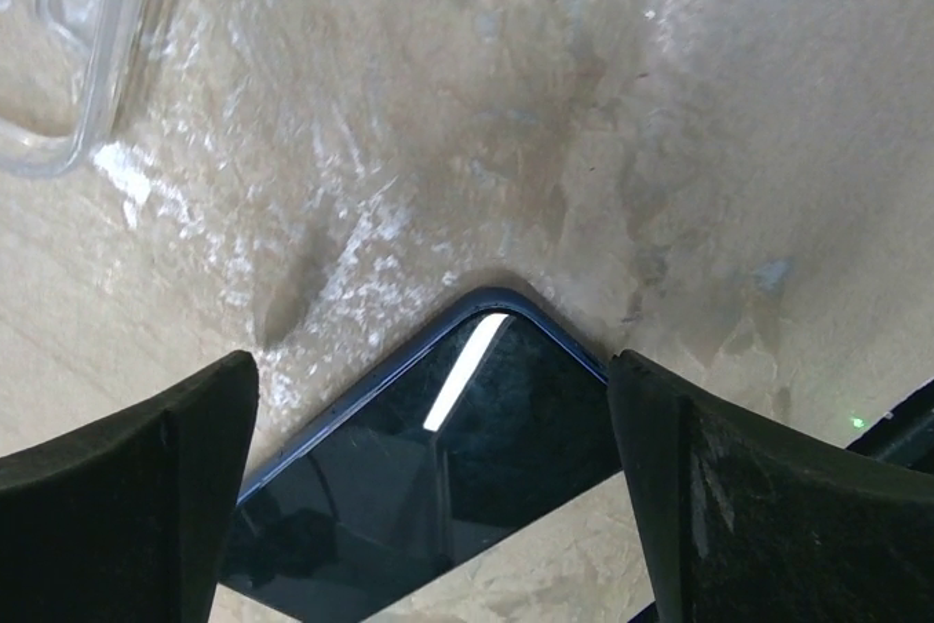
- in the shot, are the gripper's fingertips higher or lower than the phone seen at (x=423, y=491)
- higher
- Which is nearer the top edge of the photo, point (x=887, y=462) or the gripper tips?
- the gripper tips
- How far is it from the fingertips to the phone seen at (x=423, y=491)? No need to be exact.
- approx. 2 in
